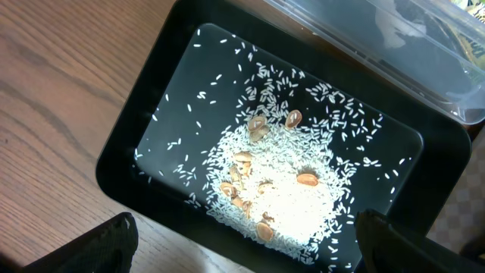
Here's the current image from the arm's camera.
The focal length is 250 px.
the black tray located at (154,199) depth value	23.1 centimeters
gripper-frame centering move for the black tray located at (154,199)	8.4 centimeters left; 8.2 centimeters down
